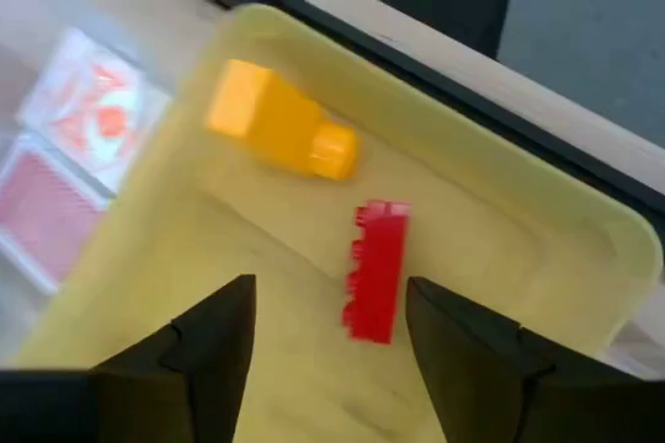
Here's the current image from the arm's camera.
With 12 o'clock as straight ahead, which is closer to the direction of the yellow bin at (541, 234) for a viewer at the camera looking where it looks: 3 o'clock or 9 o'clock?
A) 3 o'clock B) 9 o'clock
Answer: A)
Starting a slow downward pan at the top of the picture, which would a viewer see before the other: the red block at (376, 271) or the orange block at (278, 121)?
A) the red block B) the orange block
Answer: B)
